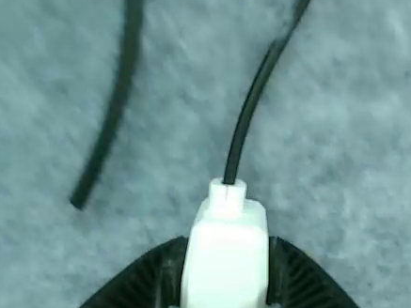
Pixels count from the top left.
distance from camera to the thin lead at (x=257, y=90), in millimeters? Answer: 108 millimeters
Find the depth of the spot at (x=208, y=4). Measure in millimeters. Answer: 105 millimeters
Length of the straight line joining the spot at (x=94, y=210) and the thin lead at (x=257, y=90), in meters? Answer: 0.060 meters
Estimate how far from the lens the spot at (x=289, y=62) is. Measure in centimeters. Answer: 10.7 centimeters
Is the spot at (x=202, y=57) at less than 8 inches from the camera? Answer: yep
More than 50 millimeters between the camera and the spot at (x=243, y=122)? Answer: yep
